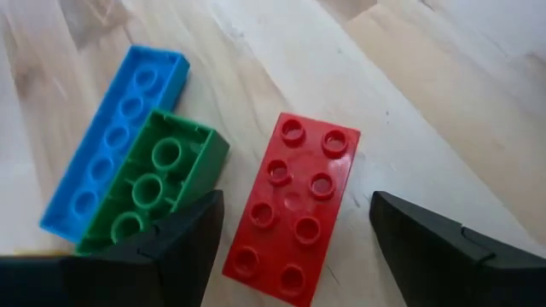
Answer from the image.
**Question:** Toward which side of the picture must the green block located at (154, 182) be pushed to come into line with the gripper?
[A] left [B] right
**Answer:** B

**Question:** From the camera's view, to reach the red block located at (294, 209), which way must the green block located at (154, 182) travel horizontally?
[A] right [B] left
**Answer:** A

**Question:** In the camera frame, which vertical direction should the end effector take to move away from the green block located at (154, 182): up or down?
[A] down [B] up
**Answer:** A

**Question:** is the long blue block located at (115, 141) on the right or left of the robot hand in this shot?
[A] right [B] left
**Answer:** B

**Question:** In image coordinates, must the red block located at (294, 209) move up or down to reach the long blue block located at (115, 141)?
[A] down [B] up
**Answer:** B

